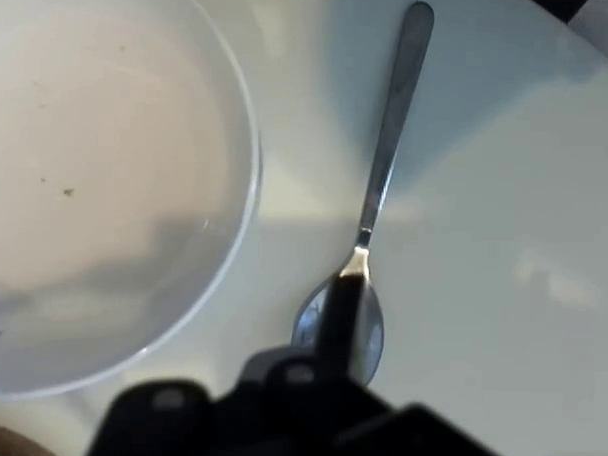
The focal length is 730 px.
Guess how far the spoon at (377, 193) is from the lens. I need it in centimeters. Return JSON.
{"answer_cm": 33.6}

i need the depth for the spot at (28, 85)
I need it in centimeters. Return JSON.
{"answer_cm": 33.7}

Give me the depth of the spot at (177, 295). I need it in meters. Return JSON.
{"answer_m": 0.307}

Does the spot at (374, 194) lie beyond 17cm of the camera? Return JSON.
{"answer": true}

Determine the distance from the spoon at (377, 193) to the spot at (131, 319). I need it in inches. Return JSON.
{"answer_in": 4.6}

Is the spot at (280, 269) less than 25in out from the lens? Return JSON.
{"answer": true}

